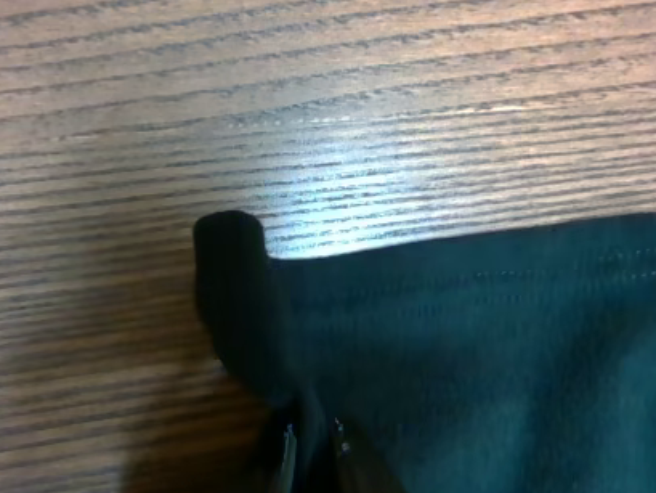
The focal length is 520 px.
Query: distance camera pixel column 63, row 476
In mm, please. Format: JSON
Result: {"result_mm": 122}
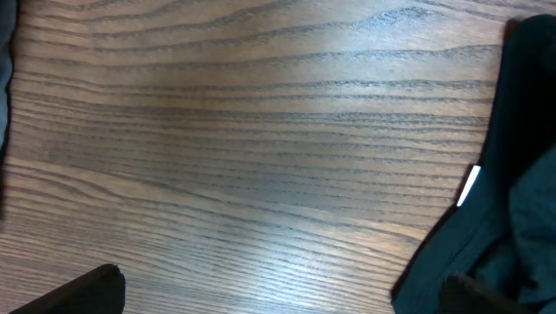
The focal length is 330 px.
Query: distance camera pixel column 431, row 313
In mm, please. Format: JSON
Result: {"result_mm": 220}
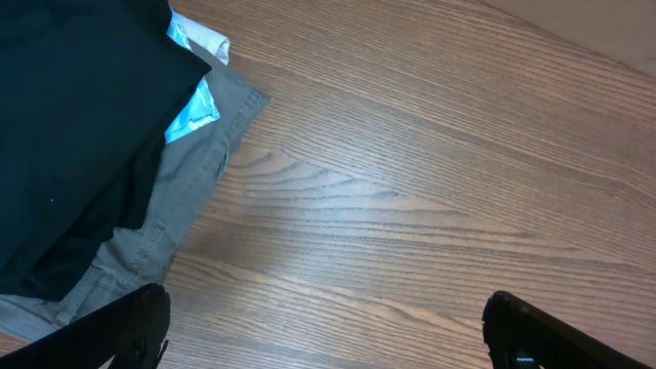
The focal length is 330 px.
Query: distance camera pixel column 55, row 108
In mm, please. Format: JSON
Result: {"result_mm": 204}
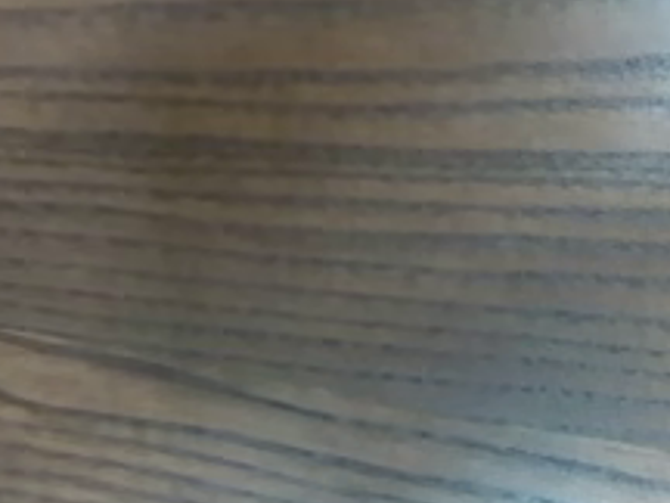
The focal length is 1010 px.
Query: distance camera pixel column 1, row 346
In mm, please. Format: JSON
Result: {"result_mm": 212}
